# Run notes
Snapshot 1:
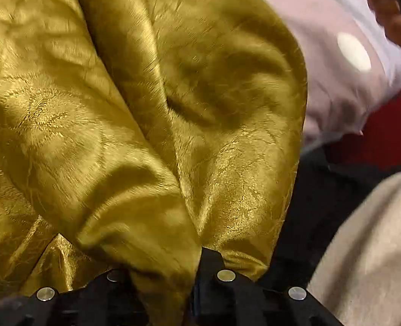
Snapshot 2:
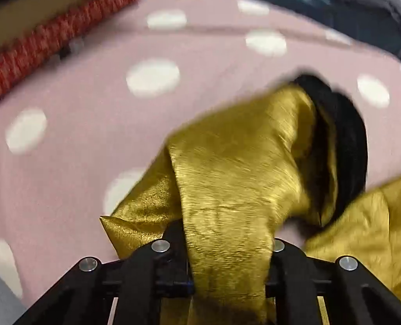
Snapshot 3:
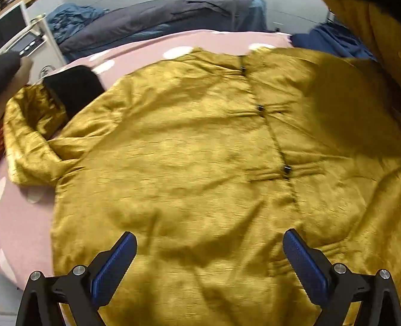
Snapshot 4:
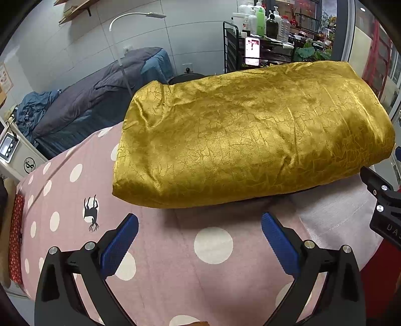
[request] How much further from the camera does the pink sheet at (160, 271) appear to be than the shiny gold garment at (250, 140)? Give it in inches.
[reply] 2.4 in
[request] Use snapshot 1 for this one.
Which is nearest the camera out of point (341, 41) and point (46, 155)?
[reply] point (46, 155)
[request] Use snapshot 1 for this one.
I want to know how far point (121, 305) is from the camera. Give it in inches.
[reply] 2.4 in
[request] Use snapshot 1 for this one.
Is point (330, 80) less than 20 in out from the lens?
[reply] yes
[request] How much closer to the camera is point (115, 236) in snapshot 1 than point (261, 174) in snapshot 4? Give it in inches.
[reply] 3.9 in
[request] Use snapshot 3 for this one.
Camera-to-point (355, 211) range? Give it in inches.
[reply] 5.9 in
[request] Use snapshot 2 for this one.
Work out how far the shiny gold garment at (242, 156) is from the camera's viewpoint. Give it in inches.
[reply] 4.2 in
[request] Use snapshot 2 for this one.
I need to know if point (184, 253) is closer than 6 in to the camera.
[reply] yes
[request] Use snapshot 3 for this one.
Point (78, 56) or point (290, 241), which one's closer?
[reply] point (290, 241)
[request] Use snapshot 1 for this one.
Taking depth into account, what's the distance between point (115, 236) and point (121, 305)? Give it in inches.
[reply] 1.0 in
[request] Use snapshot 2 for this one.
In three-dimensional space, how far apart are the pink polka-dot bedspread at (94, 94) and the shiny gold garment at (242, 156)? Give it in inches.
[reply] 11.0 in
